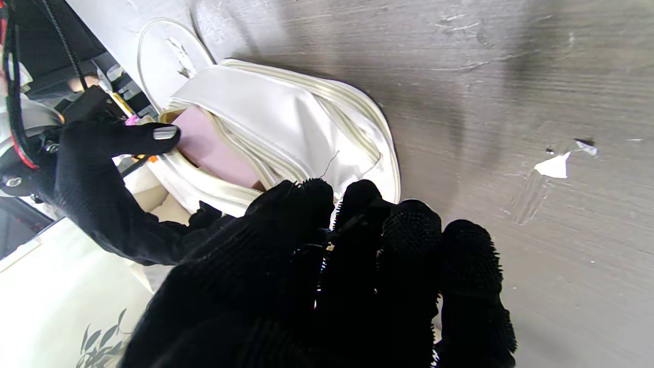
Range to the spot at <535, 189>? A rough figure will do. 14 centimeters
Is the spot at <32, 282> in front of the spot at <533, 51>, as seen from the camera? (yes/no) No
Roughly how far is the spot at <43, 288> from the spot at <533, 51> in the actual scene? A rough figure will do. 92 centimeters
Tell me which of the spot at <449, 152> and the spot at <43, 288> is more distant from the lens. The spot at <43, 288>
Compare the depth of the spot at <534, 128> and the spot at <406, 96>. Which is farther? The spot at <406, 96>
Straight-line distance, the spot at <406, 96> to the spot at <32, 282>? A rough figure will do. 89 centimeters
